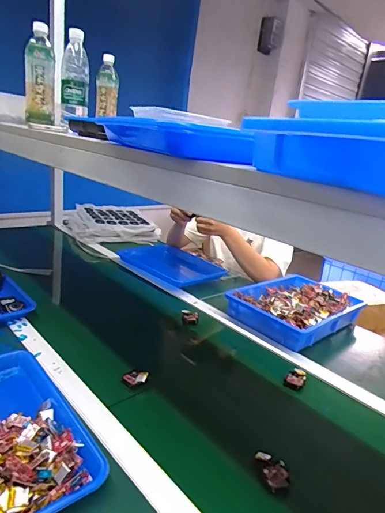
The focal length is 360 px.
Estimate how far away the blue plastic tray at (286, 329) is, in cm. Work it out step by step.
Endpoints: (225, 293), (364, 305)
Physical size ≈ 39.6 cm
Size in the image = √((364 - 225)² + (305 - 293)²) = 140 px
Depth = focal length × physical size / size in the image = 360 × 39.6 / 140 = 101.8 cm
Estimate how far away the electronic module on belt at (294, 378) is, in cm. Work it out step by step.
Endpoints: (299, 369), (291, 389)
Physical size ≈ 4.4 cm
Size in the image = √((299 - 291)² + (389 - 369)²) = 22 px
Depth = focal length × physical size / size in the image = 360 × 4.4 / 22 = 72.0 cm
